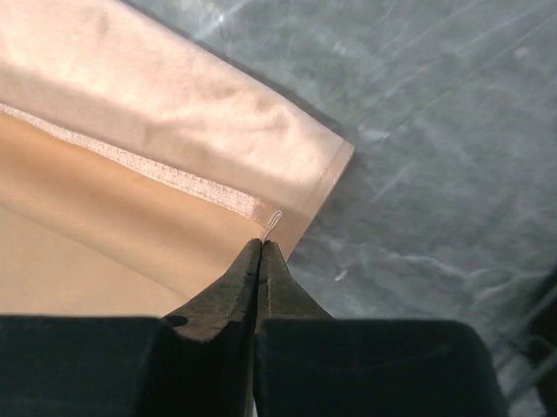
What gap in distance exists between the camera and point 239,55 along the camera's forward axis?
0.645 ft

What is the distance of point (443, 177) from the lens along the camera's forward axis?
21.6cm

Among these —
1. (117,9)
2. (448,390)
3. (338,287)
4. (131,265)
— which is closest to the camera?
(448,390)

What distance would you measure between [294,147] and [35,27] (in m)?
0.143

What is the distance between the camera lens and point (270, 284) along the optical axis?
9.9cm

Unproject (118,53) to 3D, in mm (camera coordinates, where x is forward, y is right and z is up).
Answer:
(193, -81, 79)

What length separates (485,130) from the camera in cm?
21.0

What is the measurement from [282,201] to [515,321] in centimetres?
17.1

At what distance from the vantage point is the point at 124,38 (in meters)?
0.191

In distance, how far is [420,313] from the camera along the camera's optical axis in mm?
240

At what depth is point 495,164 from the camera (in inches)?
8.46

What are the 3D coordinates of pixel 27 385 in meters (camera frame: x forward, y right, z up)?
(0.031, -0.020, -0.014)

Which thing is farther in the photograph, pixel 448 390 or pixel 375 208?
pixel 375 208

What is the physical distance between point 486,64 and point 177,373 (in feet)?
0.720

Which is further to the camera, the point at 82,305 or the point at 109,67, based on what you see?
the point at 82,305

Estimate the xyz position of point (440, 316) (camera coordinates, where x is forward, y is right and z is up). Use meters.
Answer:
(0.241, 0.101, -0.067)

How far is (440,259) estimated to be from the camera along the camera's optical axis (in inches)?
9.07

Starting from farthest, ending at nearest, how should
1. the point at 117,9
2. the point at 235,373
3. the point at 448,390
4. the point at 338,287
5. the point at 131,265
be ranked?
the point at 338,287 > the point at 131,265 > the point at 117,9 > the point at 235,373 > the point at 448,390

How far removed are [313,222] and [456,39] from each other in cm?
12.1

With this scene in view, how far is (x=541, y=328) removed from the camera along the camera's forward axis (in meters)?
0.215

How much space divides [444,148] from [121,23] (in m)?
0.181

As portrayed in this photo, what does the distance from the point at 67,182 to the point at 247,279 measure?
0.138 m

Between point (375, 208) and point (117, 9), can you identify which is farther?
point (375, 208)
